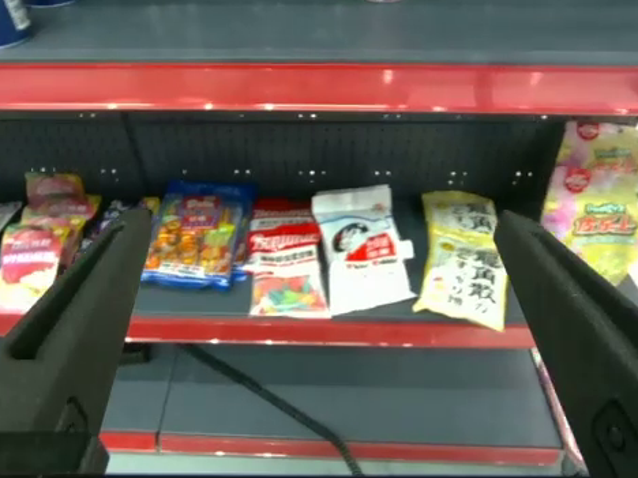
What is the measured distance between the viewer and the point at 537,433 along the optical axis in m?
0.970

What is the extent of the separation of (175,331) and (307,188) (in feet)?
1.186

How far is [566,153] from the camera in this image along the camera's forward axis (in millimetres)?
760

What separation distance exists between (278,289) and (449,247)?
29.6 centimetres

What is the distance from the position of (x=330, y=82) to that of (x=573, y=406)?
1.150 feet

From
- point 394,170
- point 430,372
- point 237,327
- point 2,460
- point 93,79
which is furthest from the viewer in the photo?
point 430,372

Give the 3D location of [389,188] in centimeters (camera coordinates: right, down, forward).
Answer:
(13.1, -9.5, 86.4)

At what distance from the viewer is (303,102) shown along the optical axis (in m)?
0.400

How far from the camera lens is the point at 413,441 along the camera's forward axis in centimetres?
94.5

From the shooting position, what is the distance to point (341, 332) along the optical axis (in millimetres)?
690

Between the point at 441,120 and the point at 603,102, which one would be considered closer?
the point at 603,102

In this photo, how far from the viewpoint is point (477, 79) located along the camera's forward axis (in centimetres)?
40.0

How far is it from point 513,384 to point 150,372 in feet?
2.717

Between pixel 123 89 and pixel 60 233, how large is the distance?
44.8cm

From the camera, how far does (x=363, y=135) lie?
0.784 m

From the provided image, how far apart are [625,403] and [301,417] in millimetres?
943

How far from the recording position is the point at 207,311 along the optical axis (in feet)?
2.227

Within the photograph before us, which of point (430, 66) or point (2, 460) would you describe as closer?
point (2, 460)

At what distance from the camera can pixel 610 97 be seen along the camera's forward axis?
0.407 metres

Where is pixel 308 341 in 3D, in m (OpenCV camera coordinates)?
(-0.018, 0.160, 0.696)

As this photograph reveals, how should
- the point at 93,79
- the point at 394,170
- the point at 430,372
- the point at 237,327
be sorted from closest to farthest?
the point at 93,79 → the point at 237,327 → the point at 394,170 → the point at 430,372

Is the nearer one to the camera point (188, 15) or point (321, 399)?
point (188, 15)

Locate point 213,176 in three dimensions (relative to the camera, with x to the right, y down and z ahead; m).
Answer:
(-0.203, -0.118, 0.839)
